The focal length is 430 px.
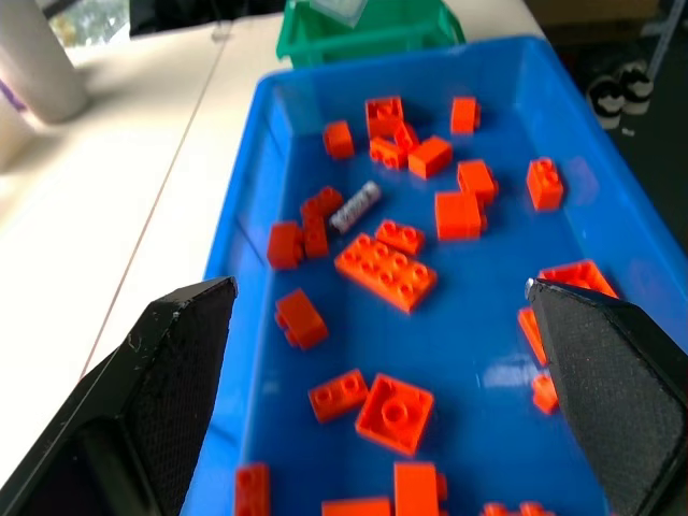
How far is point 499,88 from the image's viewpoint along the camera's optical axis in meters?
0.348

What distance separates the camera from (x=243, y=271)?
9.61 inches

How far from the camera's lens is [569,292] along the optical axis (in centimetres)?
8.4

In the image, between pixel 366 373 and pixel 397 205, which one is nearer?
pixel 366 373

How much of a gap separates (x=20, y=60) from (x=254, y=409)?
0.457m

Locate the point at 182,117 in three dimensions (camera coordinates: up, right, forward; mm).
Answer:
(151, -170, 446)

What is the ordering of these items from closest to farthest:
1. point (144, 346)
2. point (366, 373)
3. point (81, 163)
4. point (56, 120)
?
point (144, 346)
point (366, 373)
point (81, 163)
point (56, 120)

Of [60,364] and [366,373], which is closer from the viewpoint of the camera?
[366,373]

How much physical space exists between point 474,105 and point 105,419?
34.8 centimetres

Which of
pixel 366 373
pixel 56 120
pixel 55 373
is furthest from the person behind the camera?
pixel 56 120

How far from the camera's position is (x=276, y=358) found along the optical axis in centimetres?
24.2

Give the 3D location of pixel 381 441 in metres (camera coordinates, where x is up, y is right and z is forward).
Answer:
(-0.083, 0.017, 0.194)

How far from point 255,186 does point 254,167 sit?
0.014 metres

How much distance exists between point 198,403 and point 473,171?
26.1cm

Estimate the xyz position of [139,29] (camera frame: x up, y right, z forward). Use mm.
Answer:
(394, -346, 711)

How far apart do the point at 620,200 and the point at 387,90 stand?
20.5 centimetres

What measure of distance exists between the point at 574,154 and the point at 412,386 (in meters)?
0.175

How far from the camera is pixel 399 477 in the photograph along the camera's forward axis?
181 millimetres

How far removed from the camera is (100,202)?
14.79 inches

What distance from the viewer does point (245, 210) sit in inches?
10.20

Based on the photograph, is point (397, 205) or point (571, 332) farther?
point (397, 205)

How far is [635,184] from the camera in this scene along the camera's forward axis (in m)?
0.214

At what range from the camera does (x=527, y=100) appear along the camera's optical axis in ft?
1.089
